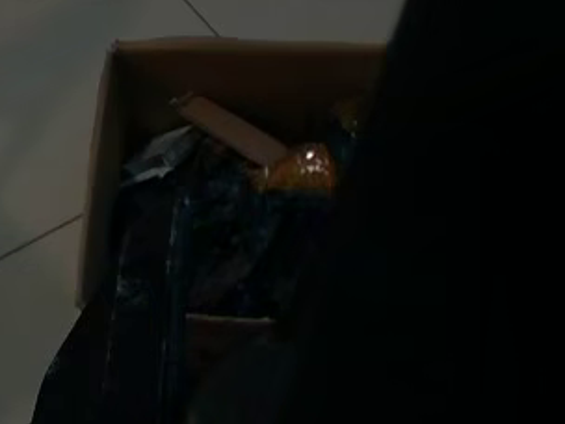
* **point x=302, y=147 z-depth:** 0.65 metres
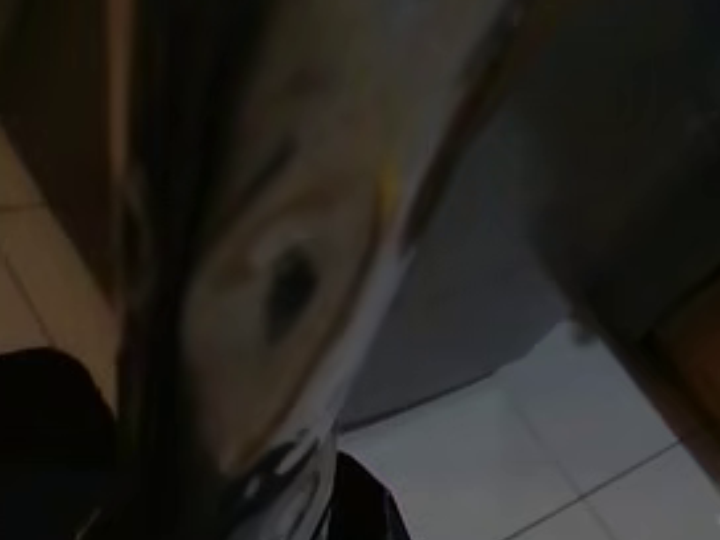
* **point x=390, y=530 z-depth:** 0.08 metres
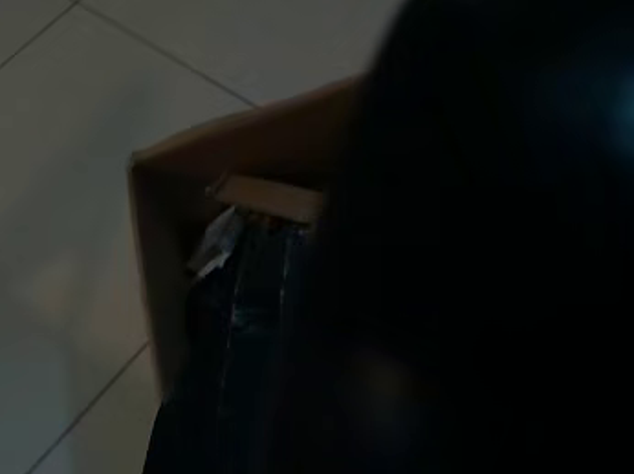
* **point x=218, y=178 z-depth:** 0.66 metres
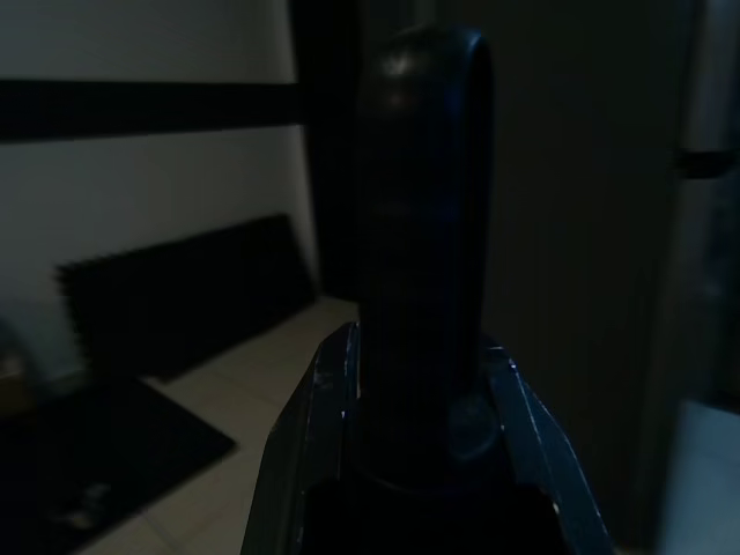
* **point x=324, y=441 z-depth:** 0.07 metres
